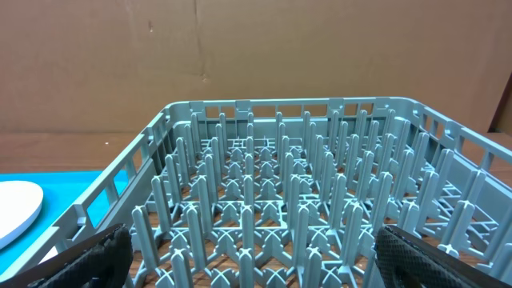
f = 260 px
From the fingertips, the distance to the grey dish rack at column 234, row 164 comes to 34 cm.
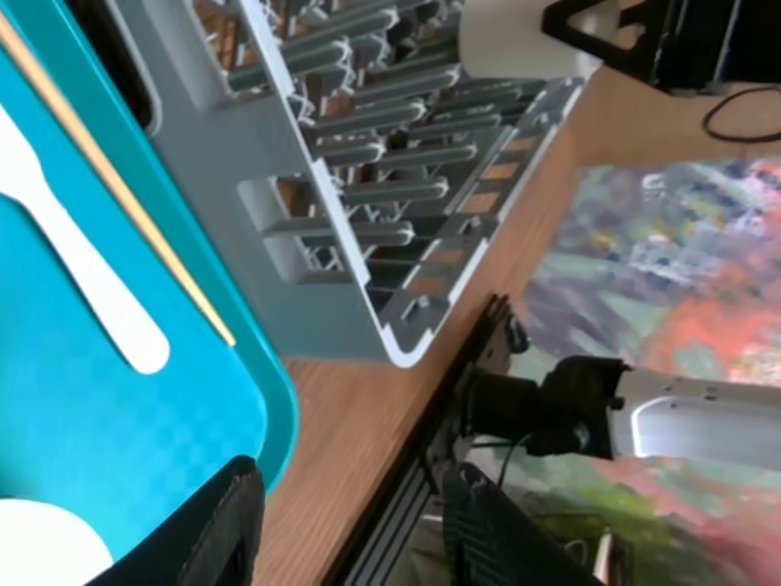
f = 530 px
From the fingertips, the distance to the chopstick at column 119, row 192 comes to 22 cm.
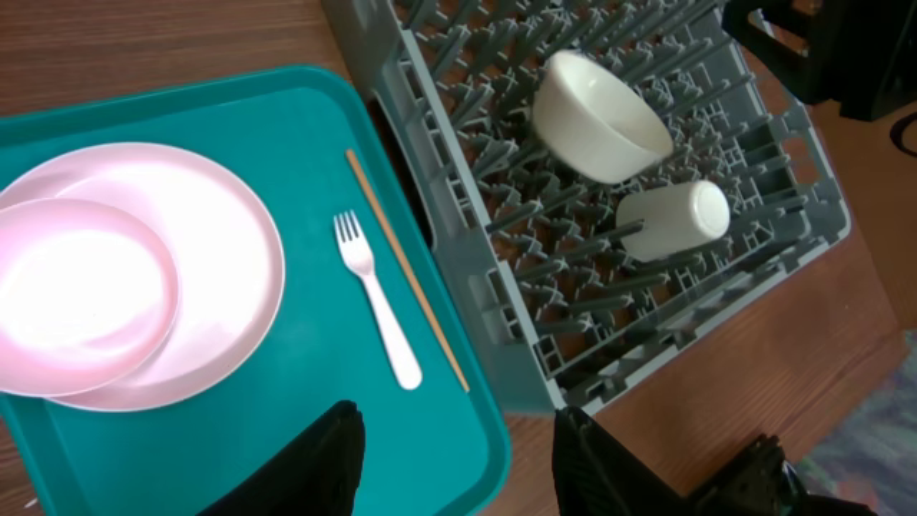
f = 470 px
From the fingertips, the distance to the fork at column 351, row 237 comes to 32 cm.
